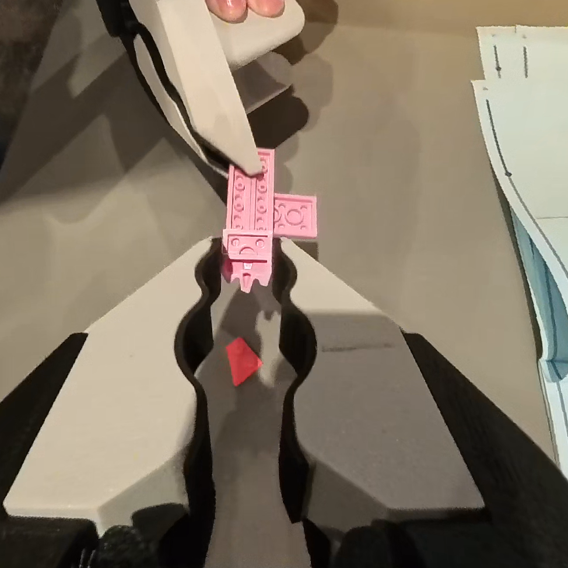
[INFO] closer: the spot at pixel (417, 34) or the pink plates at (251, 210): The pink plates at (251, 210)
[INFO] the spot at pixel (417, 453) range from camera: 7.3 cm
[INFO] distance camera to the spot at pixel (377, 62): 26.9 cm
[INFO] depth diff the spot at pixel (45, 272) - the spot at pixel (424, 372): 12.9 cm
[INFO] the spot at pixel (115, 238) z distance from camera: 22.5 cm
[INFO] the spot at pixel (486, 258) depth from viewpoint: 22.8 cm
